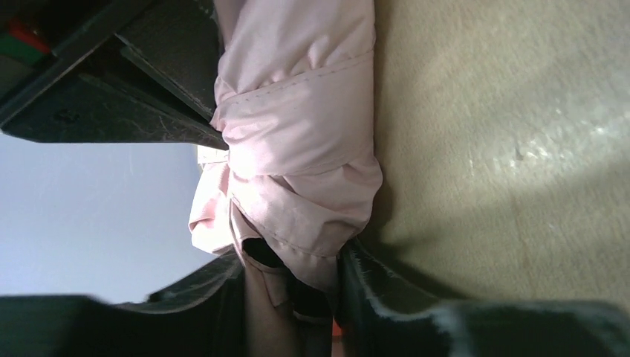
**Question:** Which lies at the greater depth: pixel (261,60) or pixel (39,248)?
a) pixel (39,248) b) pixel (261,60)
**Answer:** a) pixel (39,248)

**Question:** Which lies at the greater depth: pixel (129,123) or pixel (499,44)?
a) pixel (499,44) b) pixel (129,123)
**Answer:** b) pixel (129,123)

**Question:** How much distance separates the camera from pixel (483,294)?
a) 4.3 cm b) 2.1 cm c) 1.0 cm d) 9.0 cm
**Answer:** d) 9.0 cm

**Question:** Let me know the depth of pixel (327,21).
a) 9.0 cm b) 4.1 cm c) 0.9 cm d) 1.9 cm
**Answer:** a) 9.0 cm

